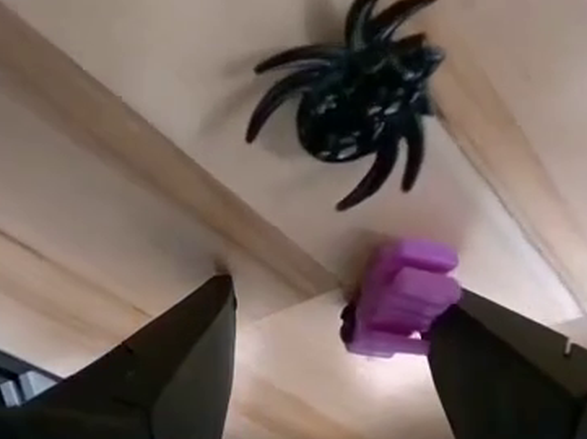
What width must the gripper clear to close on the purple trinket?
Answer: roughly 1.5 centimetres
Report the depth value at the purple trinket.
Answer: 9.3 centimetres or so.
